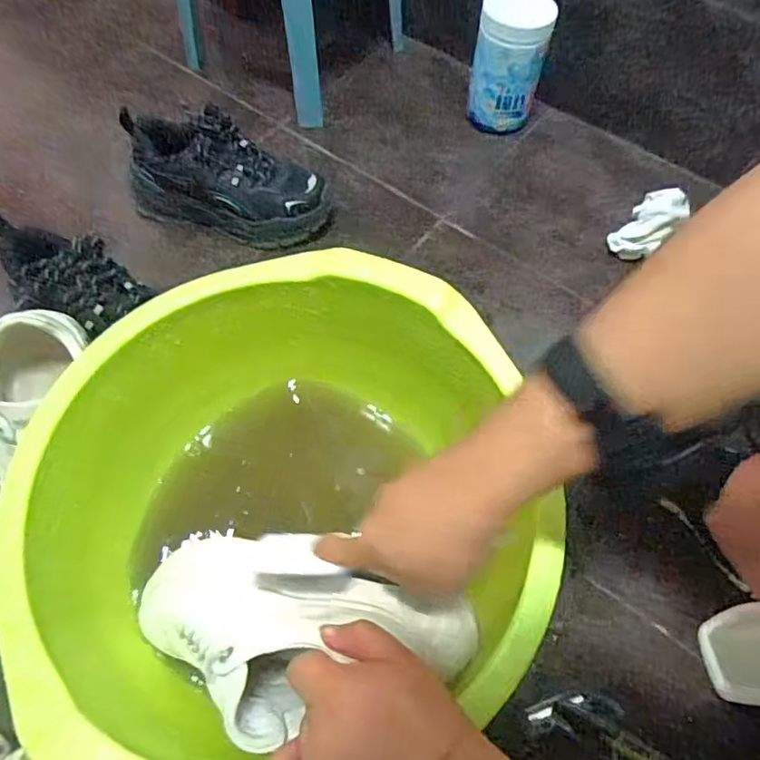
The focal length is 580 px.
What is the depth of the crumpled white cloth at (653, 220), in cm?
75.9
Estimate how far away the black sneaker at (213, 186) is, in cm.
72.6
